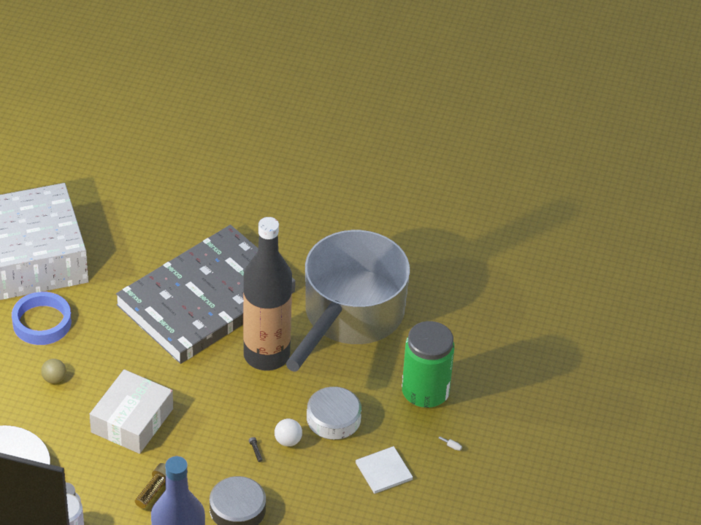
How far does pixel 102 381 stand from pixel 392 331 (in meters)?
0.480

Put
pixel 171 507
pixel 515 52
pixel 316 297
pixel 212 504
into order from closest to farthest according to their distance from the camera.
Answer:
pixel 171 507 < pixel 212 504 < pixel 316 297 < pixel 515 52

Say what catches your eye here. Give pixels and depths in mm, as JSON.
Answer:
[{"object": "can", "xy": [334, 413], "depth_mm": 3418}, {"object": "ball", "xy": [53, 371], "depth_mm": 3454}]

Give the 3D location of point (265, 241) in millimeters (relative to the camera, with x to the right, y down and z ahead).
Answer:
(-130, -32, 3331)

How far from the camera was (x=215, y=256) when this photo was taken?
3646 mm

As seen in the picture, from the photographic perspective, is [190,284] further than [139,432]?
Yes

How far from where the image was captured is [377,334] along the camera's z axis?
3556 millimetres

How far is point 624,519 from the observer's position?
10.965 feet

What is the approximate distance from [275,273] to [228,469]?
0.311 metres

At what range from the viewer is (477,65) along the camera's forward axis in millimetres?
4036

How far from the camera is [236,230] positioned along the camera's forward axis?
12.098 ft

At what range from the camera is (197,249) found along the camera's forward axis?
143.92 inches

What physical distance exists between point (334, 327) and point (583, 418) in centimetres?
42.7

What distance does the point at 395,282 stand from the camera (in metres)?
3.640

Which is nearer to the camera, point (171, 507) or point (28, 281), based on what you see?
point (171, 507)

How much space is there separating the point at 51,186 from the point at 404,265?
611 millimetres

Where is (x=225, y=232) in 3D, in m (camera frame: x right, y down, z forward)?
(-0.210, -0.050, 3.683)

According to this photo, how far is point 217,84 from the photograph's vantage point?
13.040ft
